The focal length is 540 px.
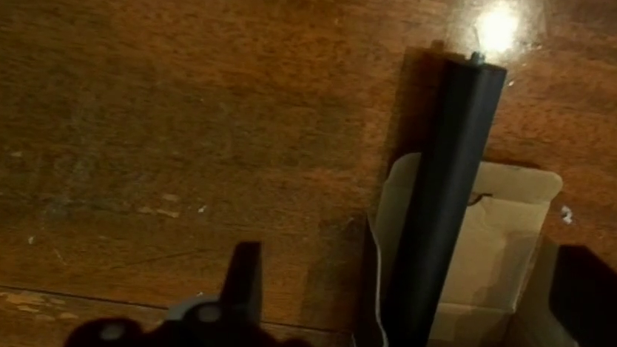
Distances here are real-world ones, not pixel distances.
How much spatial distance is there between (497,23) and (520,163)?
69 millimetres

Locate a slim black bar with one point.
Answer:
(443, 195)

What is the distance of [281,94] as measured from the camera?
0.821ft

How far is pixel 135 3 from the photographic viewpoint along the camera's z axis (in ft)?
0.768

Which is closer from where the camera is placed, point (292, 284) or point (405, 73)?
point (405, 73)

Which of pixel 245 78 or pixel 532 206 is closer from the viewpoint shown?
pixel 245 78

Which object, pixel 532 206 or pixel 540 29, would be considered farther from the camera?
pixel 532 206

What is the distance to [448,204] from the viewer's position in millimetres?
237

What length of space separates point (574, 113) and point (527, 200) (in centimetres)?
4.6

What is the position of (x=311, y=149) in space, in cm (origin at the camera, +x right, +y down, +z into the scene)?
(0.2, -1.1, 26.0)

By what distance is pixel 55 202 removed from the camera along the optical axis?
0.263 m

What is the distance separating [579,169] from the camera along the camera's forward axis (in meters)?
0.271

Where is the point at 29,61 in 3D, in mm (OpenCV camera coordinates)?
(-122, -49, 240)

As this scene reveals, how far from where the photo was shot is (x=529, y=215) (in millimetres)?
275

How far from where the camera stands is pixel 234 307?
0.119 metres

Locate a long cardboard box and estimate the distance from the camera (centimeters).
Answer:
(495, 254), 28.2 centimeters

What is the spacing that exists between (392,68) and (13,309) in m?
0.230

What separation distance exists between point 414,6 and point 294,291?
0.503ft

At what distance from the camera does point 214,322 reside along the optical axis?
0.110 meters
